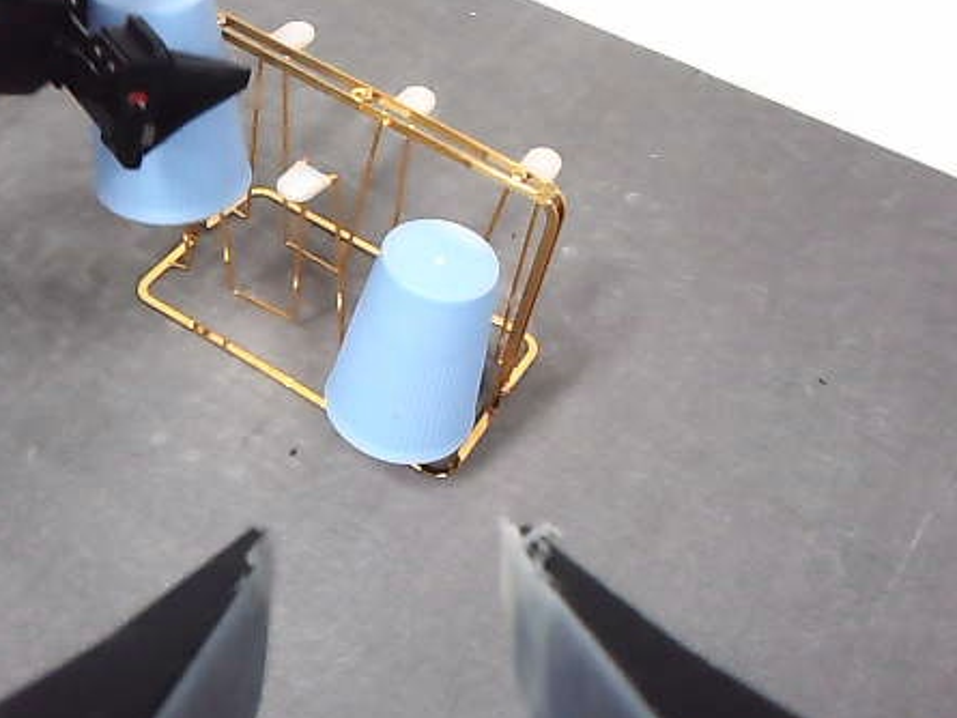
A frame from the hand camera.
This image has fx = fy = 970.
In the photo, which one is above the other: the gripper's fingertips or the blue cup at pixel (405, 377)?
The blue cup at pixel (405, 377).

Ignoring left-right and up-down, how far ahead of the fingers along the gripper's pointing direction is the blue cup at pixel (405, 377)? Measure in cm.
About 30.5 cm.

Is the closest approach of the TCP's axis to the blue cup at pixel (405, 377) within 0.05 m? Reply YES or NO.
NO.

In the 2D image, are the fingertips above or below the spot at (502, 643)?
Above.

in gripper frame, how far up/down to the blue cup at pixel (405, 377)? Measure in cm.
9.7 cm down.

